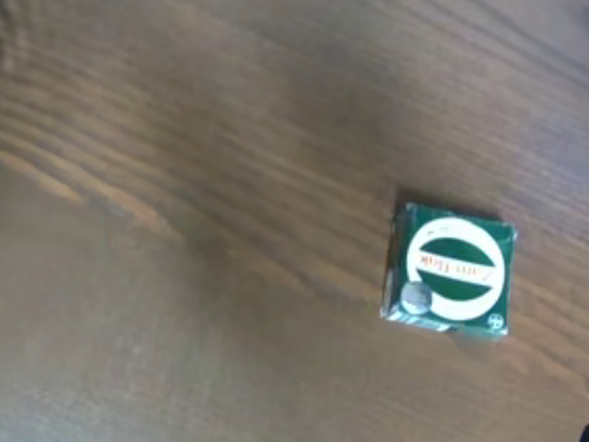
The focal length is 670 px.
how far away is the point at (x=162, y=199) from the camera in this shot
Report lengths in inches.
14.9
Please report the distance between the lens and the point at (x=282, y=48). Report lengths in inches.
16.7
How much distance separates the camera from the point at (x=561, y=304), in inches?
16.1
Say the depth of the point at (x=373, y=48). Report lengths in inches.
17.2
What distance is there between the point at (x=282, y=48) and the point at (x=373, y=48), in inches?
2.3
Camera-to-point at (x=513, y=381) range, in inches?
15.3
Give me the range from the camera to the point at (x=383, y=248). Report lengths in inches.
15.6
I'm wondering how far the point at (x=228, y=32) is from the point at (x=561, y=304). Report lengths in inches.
10.2
